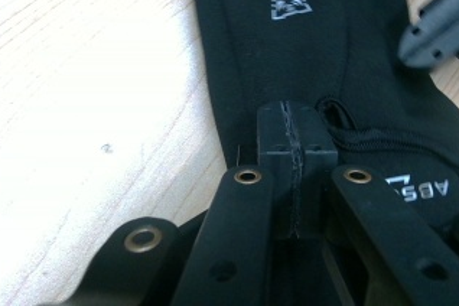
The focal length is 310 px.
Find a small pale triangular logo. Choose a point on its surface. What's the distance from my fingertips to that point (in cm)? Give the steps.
Where the fingertips would meet: pixel (289, 138), depth ≈ 11.2 cm
Small pale triangular logo: pixel (289, 5), depth ≈ 12.3 cm
Forward = object depth - fingertip depth = 12.3 - 11.2 = 1.1 cm
Right of the fingertips ≈ 0.1 cm
Down from the fingertips ≈ -5.2 cm
Distance = sqrt(forward^2 + right^2 + down^2) = sqrt(1.1^2 + 0.1^2 + (-5.2)^2) = 5.3 cm
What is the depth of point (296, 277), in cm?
9.0
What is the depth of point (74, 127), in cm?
10.9
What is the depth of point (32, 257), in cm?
9.3
